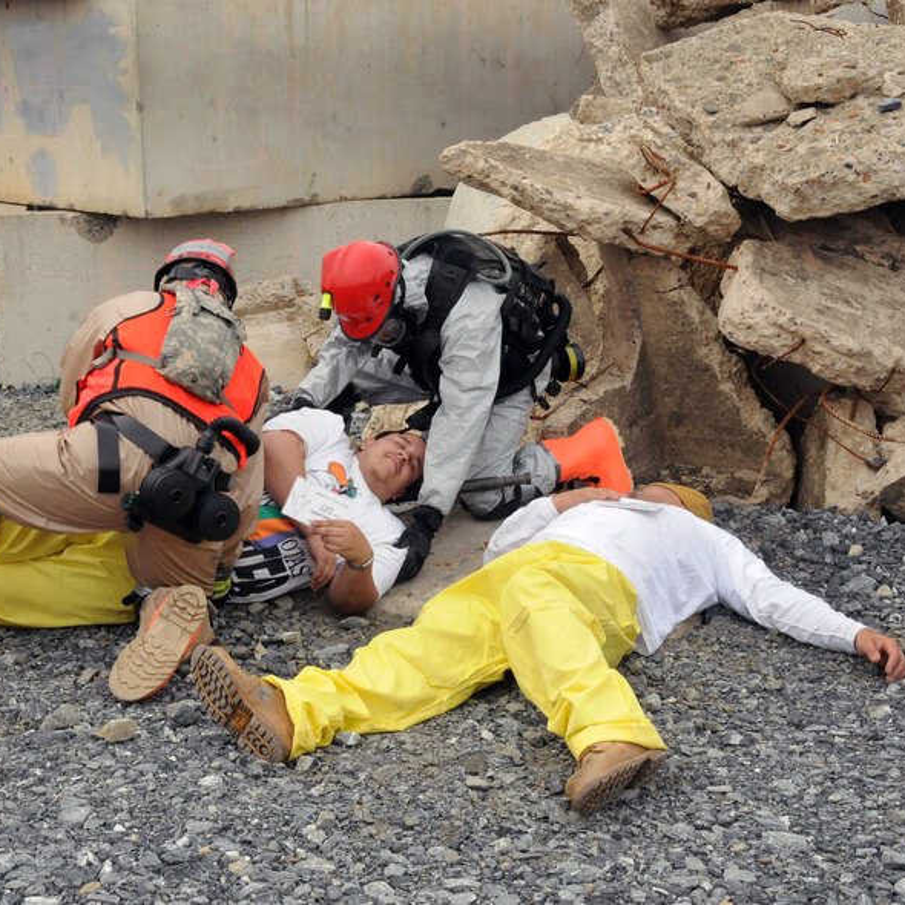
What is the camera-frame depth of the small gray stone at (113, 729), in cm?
389.8
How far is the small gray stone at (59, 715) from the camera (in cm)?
400.8
